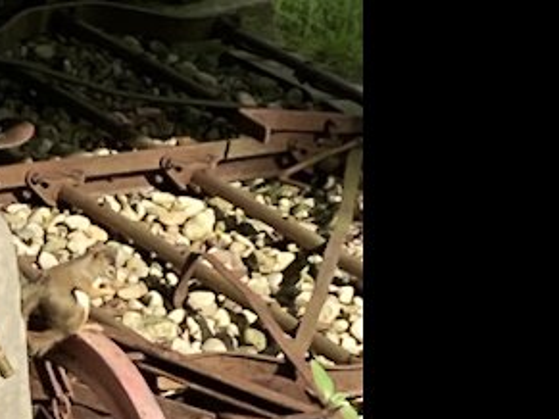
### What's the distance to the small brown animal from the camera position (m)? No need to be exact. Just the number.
3.0

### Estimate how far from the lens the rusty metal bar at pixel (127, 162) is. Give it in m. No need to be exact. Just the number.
4.4

